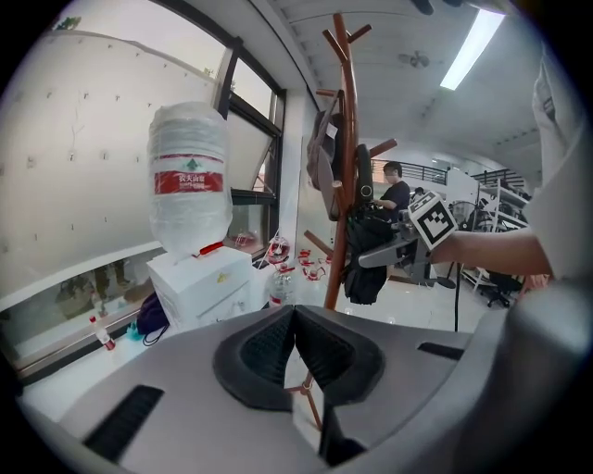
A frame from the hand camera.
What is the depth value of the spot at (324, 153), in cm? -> It's roughly 23.3 cm from the lens.
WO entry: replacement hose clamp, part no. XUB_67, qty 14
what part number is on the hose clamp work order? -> The part number is XUB_67.
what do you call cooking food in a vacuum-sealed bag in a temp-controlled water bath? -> Sous vide
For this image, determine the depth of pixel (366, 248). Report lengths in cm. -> Pixel (366, 248) sits about 24.6 cm away.
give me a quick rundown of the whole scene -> It's a wide-angle view of an indoor workspace with large dark-framed windows on the left. A wrapped water jug sits on a white dispenser, and a brown wooden coat rack with dark items hanging on it stands near the middle. An arm reaches in from the right with a device carrying a black and white square marker, and a person in a dark shirt is in the background.
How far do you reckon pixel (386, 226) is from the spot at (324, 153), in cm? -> It's about 17.9 cm.
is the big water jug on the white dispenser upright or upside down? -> Upside down
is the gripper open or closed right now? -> Partly open, gap between the jaws
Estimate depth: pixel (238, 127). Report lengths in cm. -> I'd estimate 101.6 cm.
